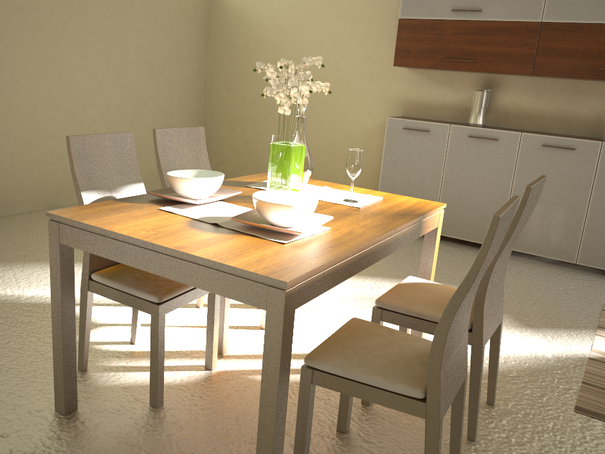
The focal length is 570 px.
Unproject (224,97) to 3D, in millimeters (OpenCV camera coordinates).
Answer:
(-875, -1458, 6411)

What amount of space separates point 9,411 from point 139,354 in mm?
622

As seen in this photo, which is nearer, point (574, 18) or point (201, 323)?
point (201, 323)

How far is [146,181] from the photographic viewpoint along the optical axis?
19.6 ft

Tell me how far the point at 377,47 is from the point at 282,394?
4.42 m

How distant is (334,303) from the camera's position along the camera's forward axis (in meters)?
3.47

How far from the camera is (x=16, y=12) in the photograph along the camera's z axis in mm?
4414

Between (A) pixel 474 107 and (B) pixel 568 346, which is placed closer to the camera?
(B) pixel 568 346

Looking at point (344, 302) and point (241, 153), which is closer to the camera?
point (344, 302)

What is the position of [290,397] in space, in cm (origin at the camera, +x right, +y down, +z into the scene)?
(-5, 72, 241)

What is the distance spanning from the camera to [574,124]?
184 inches

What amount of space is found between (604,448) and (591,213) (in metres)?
2.59

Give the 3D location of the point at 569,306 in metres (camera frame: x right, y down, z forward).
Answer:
(1.75, 0.52, 3.75)

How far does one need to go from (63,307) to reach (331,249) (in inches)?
39.6

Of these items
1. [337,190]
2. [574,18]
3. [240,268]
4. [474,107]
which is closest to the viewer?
[240,268]

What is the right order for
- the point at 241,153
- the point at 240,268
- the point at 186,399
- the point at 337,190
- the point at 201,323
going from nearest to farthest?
1. the point at 240,268
2. the point at 186,399
3. the point at 337,190
4. the point at 201,323
5. the point at 241,153

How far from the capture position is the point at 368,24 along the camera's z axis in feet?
17.7

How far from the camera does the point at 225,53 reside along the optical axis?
6295 millimetres

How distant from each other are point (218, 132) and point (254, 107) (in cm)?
58

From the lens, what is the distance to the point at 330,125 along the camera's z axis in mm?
5800

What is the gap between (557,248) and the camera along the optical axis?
458cm

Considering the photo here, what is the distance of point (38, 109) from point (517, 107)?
4.03 meters

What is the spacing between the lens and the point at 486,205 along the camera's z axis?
189 inches
